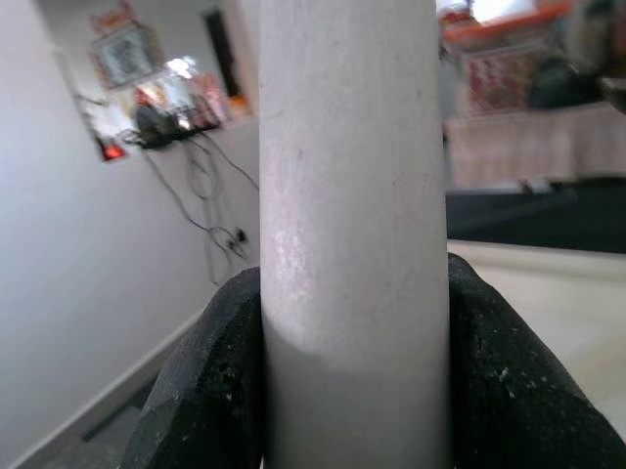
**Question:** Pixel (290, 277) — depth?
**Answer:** 6.7 cm.

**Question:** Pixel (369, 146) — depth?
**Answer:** 6.4 cm.

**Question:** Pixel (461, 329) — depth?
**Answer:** 6.7 cm.

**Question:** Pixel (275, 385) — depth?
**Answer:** 6.9 cm.

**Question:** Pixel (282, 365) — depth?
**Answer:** 6.8 cm.

